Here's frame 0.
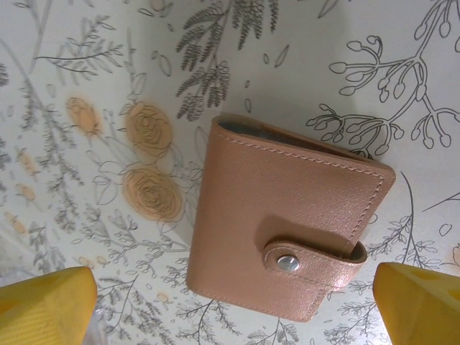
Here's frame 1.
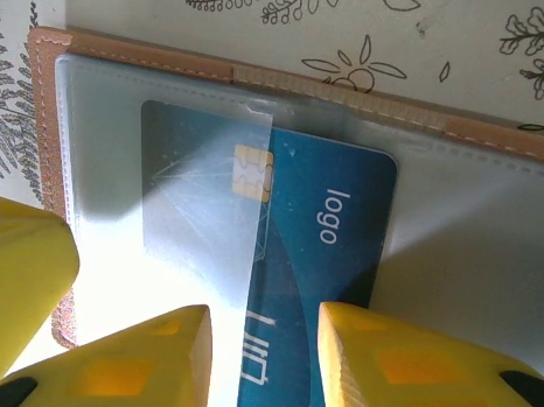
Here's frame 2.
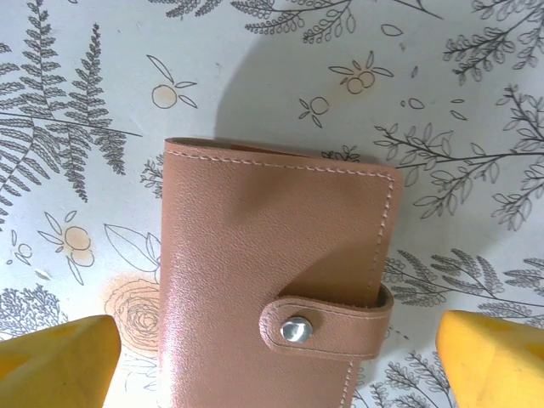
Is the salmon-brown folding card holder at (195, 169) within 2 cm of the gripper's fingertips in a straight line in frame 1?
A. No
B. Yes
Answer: A
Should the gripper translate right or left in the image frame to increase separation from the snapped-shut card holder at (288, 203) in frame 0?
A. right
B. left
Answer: B
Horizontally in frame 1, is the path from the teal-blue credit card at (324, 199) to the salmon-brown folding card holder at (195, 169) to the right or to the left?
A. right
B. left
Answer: B
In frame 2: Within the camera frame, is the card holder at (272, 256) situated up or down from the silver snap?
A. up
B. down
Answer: A
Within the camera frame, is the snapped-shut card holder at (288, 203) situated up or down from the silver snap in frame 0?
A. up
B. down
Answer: A
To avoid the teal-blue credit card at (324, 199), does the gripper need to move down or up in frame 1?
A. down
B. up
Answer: A
